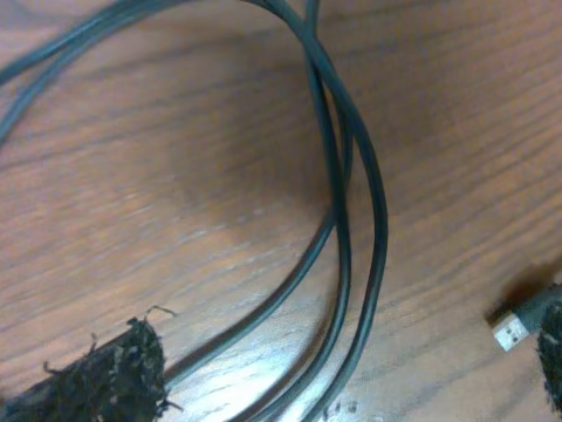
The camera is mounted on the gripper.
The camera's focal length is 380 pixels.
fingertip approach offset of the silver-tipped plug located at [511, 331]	53 millimeters
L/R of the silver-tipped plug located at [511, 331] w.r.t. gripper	right
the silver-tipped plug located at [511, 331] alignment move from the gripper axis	right: 73 millimeters and down: 43 millimeters
